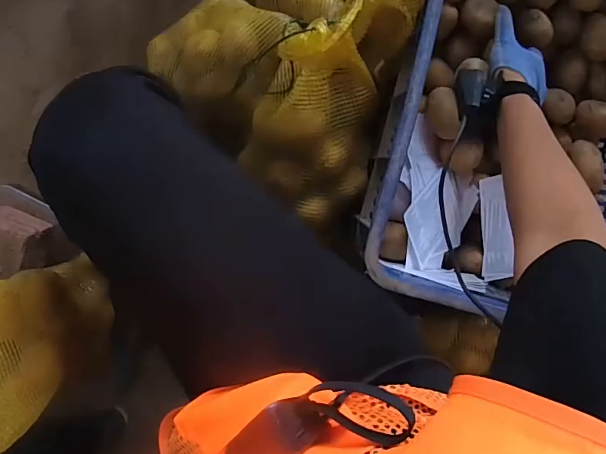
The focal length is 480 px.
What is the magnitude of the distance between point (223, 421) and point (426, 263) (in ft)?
1.108

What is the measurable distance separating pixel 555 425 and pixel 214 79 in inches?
22.68

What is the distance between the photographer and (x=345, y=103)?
581 mm

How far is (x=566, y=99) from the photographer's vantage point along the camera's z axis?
58.2cm

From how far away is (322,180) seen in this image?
60.0cm

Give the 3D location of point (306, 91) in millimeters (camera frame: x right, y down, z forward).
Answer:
(5, -153, 522)

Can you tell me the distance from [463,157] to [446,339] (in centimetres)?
27.6

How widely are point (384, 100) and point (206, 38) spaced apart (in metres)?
0.251

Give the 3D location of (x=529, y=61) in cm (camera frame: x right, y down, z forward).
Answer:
(27.7, -20.7, 50.5)

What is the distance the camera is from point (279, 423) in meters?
0.321

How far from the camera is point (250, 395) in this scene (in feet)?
1.130

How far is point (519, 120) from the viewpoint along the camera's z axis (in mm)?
434

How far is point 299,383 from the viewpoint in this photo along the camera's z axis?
0.339m

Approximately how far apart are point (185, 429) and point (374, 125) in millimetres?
422

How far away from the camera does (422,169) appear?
577mm

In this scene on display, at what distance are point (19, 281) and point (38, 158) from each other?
8.87 inches

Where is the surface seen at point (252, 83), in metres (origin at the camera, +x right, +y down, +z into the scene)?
(-0.063, -0.191, 0.607)

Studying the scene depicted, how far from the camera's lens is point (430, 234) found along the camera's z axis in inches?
22.89
